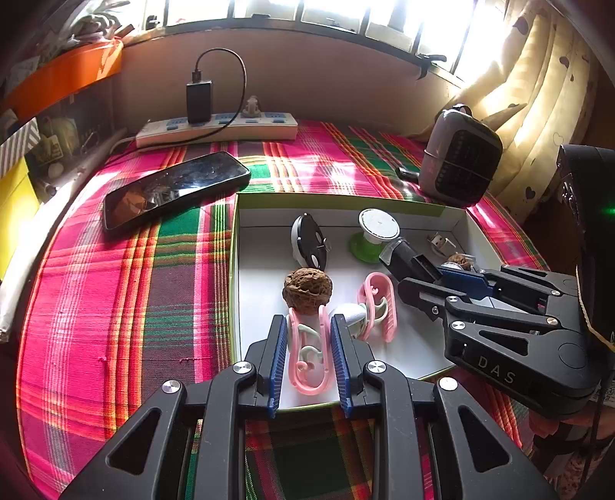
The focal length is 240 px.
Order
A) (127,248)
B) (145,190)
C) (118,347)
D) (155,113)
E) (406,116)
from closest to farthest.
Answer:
(118,347)
(127,248)
(145,190)
(155,113)
(406,116)

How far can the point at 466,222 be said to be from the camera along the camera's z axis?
0.722ft

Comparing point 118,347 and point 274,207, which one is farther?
point 274,207

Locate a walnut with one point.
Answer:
(307, 287)

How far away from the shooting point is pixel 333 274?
0.178m

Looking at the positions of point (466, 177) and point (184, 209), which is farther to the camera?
point (466, 177)

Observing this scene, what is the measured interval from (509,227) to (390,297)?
0.380m

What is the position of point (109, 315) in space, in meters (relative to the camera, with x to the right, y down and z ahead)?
(-0.142, 0.039, 0.123)

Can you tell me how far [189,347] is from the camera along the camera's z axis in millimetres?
126

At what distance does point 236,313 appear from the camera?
0.433 ft

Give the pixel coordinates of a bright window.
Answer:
(346, 15)

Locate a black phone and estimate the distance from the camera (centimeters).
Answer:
(173, 189), 20.0 centimeters

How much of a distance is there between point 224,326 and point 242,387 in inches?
2.98

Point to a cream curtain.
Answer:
[538,96]

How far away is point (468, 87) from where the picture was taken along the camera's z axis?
35.5 centimetres

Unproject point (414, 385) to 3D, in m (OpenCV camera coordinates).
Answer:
(0.038, 0.044, 0.070)

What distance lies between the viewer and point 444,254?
0.213 meters

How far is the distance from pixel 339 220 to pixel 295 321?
0.108 meters

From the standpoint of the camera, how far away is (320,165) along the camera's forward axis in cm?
29.1

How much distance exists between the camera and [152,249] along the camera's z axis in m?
0.165

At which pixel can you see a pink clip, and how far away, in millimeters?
[307,350], 121 millimeters

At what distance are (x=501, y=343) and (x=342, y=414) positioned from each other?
0.094 meters
